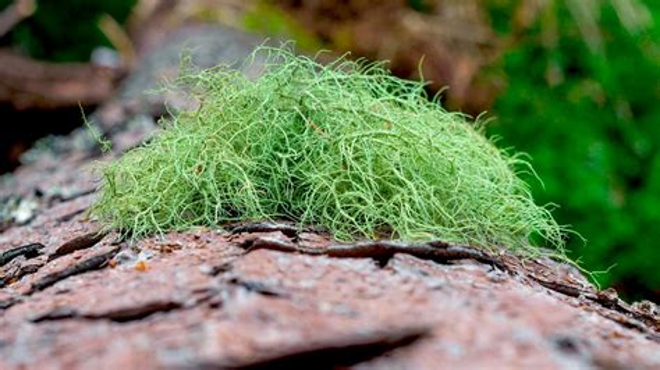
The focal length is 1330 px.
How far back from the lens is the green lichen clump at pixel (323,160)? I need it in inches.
Roughly 15.5 inches.
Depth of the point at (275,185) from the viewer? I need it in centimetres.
Roughly 39.4 centimetres.
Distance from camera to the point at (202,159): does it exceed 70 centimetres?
No.
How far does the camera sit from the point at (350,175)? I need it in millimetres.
Roughly 386 millimetres.
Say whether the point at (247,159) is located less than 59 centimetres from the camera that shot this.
Yes.
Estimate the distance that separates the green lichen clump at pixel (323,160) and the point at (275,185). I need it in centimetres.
Roughly 1.6 centimetres.
